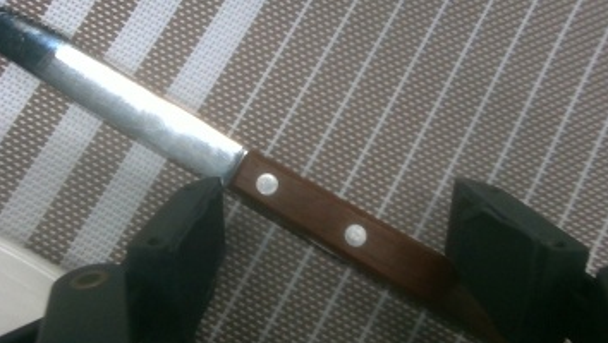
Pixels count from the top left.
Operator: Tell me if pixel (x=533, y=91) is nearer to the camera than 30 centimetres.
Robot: yes
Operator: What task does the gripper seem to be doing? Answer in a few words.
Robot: Probably picking up or placing a knife
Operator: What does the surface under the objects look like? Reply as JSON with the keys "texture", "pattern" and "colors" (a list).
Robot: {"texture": "woven", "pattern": "striped", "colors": ["brown", "white"]}
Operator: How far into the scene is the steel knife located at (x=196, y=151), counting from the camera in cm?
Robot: It's 11.6 centimetres away.
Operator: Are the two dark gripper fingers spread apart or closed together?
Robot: The gripper fingers are spread apart.
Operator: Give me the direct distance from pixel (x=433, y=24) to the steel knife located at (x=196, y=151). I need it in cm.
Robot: About 9.1 centimetres apart.
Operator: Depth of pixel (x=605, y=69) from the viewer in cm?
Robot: Maybe 13.2 centimetres.
